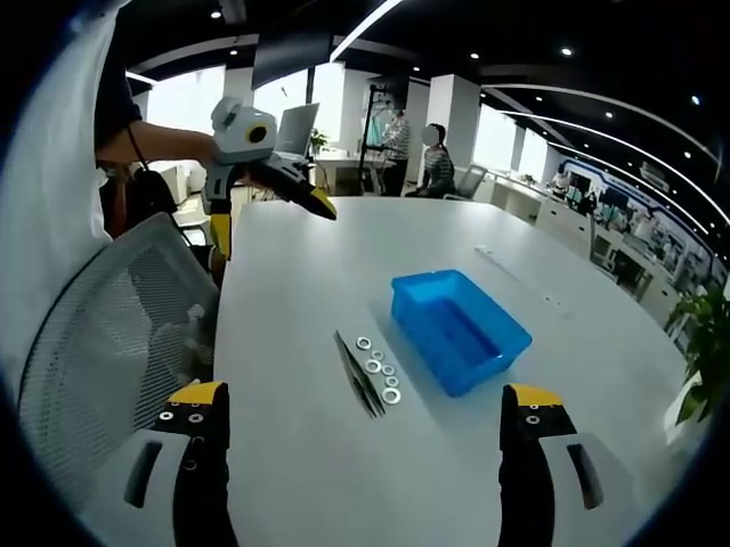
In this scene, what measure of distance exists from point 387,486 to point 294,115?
1.17m

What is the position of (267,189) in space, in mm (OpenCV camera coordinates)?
(-135, -121, 290)

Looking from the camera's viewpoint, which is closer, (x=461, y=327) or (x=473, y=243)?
(x=461, y=327)

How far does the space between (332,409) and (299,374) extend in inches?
2.18

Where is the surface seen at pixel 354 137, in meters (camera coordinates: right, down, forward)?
(-0.228, -2.508, 3.719)

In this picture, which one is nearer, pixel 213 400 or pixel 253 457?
pixel 213 400

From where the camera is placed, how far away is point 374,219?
67.0 cm

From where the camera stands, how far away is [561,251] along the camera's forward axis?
716 millimetres

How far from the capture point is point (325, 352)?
27.0 centimetres

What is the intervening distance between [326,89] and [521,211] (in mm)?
3677

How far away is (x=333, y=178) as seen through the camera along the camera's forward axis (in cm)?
286.4

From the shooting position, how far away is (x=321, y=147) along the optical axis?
289.4 centimetres

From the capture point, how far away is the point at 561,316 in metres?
0.37

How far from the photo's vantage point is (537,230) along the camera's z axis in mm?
895

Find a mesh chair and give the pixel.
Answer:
(127,332)

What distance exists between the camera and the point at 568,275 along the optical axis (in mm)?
536

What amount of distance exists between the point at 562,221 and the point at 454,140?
2.58 m

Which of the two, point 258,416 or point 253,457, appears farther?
point 258,416
